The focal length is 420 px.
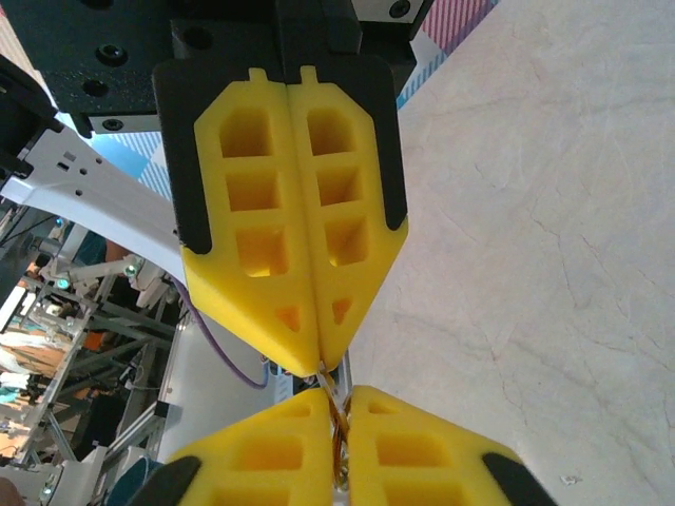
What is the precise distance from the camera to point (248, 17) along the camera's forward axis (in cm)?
9.1

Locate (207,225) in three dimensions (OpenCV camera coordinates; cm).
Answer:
(-2.4, -0.6, 8.0)

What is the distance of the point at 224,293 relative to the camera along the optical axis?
0.268 ft

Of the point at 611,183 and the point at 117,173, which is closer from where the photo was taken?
the point at 611,183

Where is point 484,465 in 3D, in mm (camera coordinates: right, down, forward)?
(22, 31, 60)

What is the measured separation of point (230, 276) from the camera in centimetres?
8.2

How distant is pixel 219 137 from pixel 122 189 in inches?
13.02

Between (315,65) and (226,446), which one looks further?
(315,65)

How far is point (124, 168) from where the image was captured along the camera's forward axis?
0.714 m

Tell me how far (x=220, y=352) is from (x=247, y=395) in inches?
7.06

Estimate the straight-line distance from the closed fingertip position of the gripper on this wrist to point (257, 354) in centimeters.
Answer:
54.1

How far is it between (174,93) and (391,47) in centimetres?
7.8

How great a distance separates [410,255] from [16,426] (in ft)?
10.379

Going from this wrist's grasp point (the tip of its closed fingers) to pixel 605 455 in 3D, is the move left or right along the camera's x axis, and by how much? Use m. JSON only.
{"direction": "right", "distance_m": 0.147}

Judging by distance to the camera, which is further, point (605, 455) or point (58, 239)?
point (58, 239)

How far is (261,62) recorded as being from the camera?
8.8 cm

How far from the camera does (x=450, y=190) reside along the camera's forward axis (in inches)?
17.01

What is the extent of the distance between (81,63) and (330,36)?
0.058 metres

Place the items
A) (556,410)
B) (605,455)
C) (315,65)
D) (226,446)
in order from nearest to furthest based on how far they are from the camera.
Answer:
(226,446), (315,65), (605,455), (556,410)

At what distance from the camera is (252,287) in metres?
0.083

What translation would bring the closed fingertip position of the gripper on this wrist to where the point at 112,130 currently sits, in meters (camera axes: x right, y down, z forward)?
(-0.070, -0.074, 0.034)

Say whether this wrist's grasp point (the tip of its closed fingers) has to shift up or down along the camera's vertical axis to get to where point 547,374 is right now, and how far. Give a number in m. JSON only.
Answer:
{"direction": "down", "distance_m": 0.043}

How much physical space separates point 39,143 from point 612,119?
44.9 cm

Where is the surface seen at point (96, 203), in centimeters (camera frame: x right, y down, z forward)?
(-20.1, -4.3, 35.0)

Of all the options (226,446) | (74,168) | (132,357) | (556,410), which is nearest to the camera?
(226,446)

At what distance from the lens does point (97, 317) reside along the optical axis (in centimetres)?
335.0

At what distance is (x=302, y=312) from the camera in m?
0.087
